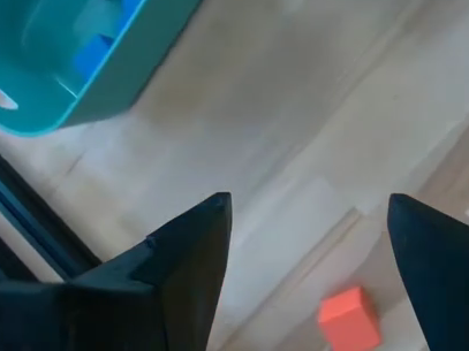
Prompt: Robot self-check: advance 100 mm in gripper direction; still short of the teal bin @ [73, 42]? Reply YES or NO.
Response: YES

Prompt: how far in front of the tool tip is the red cube @ [347, 319], along the approach
(in mm) No need to be exact. Number only.
Response: 90

Prompt: What lateral offset separates the teal bin @ [73, 42] from the gripper's fingertips? (in mm) No need to be exact. Number only. Positive means right.
Response: -176

Prompt: Please report the up or down distance, in the wrist camera image, between the gripper's pointing line and the red cube @ [347, 319]. (in mm) No need to be exact. Number only. Count down as positive.
Response: +129

Prompt: Horizontal alignment with the red cube @ [347, 319] requires moving which way, left or right?
Response: right

